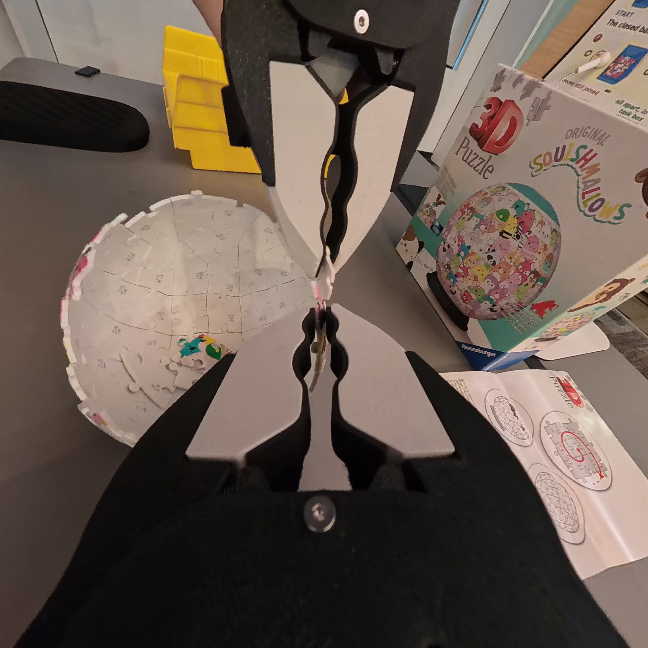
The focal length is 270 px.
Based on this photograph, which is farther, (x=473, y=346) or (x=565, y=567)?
(x=473, y=346)

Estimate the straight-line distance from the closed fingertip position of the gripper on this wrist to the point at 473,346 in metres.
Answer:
0.20

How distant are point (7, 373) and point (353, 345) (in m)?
0.22

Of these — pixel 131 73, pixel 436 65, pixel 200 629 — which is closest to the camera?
pixel 200 629

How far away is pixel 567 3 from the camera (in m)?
2.11

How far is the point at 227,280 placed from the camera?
0.18 metres

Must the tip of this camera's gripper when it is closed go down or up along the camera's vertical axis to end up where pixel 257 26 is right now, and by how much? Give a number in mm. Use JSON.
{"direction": "up", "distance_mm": 92}

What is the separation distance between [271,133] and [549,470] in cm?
30.7

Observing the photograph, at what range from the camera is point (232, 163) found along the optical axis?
0.37m

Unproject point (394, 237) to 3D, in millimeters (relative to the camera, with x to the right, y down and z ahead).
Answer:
(102, -124, 391)

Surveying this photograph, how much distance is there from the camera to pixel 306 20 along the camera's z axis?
92 millimetres

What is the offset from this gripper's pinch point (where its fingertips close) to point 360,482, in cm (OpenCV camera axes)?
(2.5, 11.2, 3.4)

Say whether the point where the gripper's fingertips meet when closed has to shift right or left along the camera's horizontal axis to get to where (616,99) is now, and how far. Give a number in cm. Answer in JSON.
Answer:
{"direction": "right", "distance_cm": 26.5}

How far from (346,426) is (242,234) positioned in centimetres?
13.4

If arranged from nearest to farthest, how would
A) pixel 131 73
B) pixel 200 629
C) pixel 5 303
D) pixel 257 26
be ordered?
pixel 200 629, pixel 257 26, pixel 5 303, pixel 131 73

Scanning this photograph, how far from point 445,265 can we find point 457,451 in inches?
10.51

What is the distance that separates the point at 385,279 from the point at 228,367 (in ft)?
0.88

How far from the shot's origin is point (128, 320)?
0.15 m

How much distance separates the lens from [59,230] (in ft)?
0.81

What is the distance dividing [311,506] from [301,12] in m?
0.14

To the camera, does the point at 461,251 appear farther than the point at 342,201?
Yes

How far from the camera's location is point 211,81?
0.29 m

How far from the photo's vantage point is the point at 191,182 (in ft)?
1.14

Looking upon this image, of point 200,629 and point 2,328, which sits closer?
point 200,629

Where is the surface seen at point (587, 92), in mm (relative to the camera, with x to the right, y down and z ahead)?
(254, -223, 263)

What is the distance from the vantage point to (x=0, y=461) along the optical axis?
0.472ft

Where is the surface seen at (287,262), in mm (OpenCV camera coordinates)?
(-23, -38, 169)
